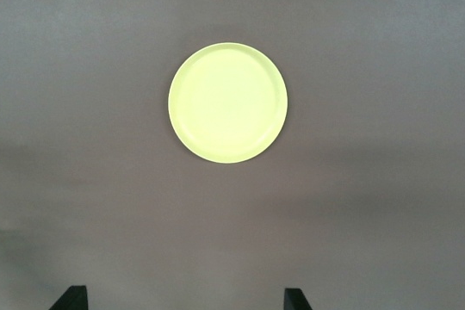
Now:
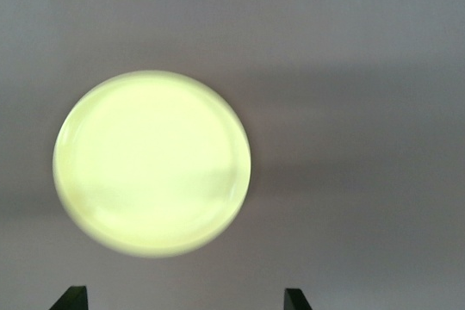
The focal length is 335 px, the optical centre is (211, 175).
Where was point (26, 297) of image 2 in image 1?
[132, 193]
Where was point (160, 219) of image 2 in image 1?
[227, 140]
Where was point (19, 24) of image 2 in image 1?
[159, 13]
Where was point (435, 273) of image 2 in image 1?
[421, 200]
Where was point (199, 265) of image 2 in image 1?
[249, 178]
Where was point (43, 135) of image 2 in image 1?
[162, 80]
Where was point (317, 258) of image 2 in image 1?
[332, 179]
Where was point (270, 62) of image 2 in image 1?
[302, 39]
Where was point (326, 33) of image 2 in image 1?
[337, 22]
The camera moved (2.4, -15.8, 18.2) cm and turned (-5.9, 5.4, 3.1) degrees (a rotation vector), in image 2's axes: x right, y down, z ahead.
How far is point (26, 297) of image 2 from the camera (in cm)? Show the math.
Same point in image 1: (132, 193)
Lens distortion: small
With the camera's turn undone = (132, 193) rotated by (5.9, -5.4, -3.1) degrees = (98, 164)
Parallax in y = 164 - 297 = -133 px
Pixels from centre = 164 - 175 = -11 px
Depth = (focal length × move down - pixels from centre × move ahead) / parallax = (335 × (-15.8) - (-11) × 18.2) / (-133) = (-5293 - (-200.2)) / (-133) = -5092.8 / (-133) = 38.3 cm
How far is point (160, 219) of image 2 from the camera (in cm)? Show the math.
Same point in image 1: (227, 140)
Lens distortion: small
With the camera's turn undone = (227, 140) rotated by (5.9, -5.4, -3.1) degrees = (192, 105)
Parallax in y = 105 - 219 = -114 px
Pixels from centre = 105 - 175 = -70 px
Depth = (focal length × move down - pixels from centre × move ahead) / parallax = (335 × (-15.8) - (-70) × 18.2) / (-114) = (-5293 - (-1274)) / (-114) = -4019 / (-114) = 35.3 cm
